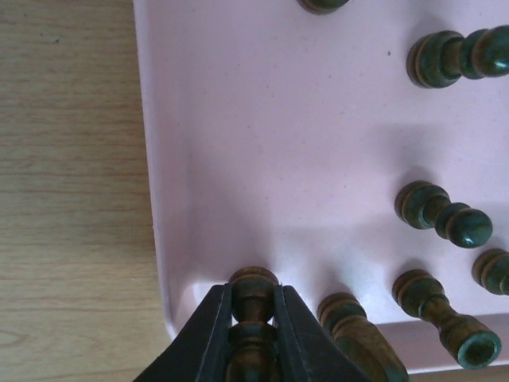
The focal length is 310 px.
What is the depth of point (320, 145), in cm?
9.6
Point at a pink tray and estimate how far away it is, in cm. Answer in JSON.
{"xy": [290, 125], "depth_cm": 9.3}
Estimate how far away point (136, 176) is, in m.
0.09
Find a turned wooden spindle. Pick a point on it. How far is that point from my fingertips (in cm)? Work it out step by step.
Where the fingertips would meet: pixel (253, 304), depth ≈ 9.5 cm
Turned wooden spindle: pixel (423, 204), depth ≈ 9.6 cm
Forward = object depth - fingertip depth = 9.6 - 9.5 = 0.1 cm
Right of the fingertips ≈ 5.2 cm
Down from the fingertips ≈ -3.1 cm
Straight-line distance = √(forward² + right² + down²) = √(0.1² + 5.2² + (-3.1)²) = 6.1 cm
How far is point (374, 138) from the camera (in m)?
0.10
